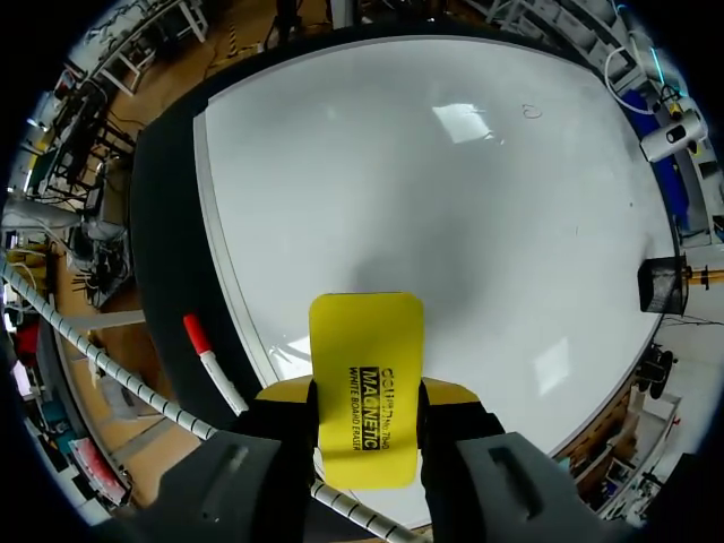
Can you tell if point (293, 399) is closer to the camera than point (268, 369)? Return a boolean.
true
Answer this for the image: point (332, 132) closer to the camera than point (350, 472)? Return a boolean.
false
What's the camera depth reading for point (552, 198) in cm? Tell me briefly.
Depth: 18.3 cm.
